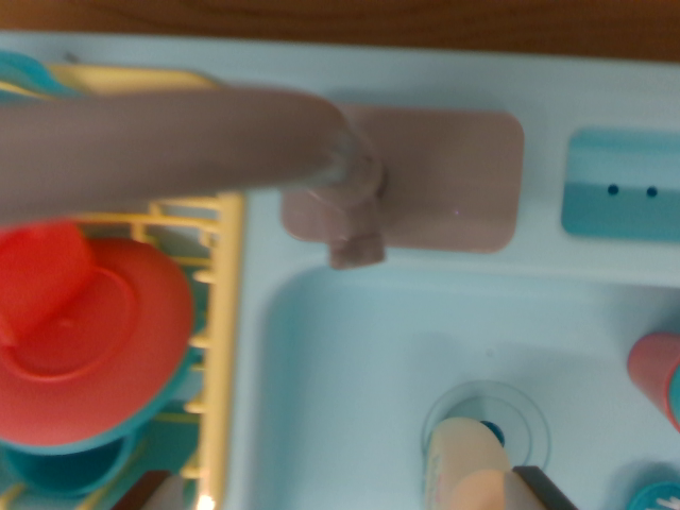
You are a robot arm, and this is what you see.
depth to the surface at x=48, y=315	25.6 centimeters.
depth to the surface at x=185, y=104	9.8 centimeters.
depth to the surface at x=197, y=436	30.7 centimeters.
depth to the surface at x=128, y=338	26.4 centimeters.
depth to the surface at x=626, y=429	30.4 centimeters.
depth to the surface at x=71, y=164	8.7 centimeters.
